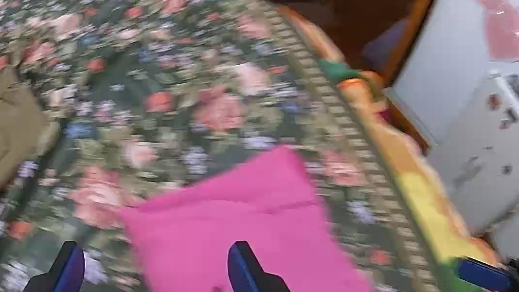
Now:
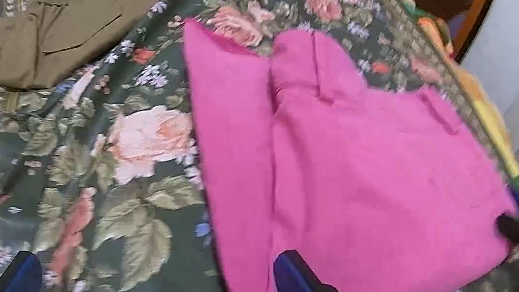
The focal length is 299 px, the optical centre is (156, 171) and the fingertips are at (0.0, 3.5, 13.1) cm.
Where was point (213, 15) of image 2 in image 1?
[80, 178]
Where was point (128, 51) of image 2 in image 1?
[8, 218]
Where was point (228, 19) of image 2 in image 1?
[93, 191]
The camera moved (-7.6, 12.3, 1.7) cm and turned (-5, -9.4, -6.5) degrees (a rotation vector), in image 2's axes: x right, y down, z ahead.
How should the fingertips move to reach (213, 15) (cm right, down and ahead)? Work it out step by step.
Same point in image 1: (80, 178)
Lens distortion: too large to triangulate
Depth by eye ~ 24.7 cm
Right of the camera ~ 5.3 cm
Down from the camera ~ -14.5 cm
From the fingertips = (right, down, depth) - fingertips = (5.3, -14.5, 24.7) - (0.0, 3.5, 13.1) = (5.3, -18.0, 11.6) cm
If I closed now, would that point be between the fingertips? no
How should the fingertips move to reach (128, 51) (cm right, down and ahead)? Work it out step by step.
Same point in image 1: (8, 218)
Lens distortion: too large to triangulate
Depth by eye ~ 24.6 cm
Right of the camera ~ -2.5 cm
Down from the camera ~ -10.5 cm
From the fingertips = (right, down, depth) - fingertips = (-2.5, -10.5, 24.6) - (0.0, 3.5, 13.1) = (-2.5, -14.0, 11.5) cm
If I closed now, would that point be between the fingertips? no
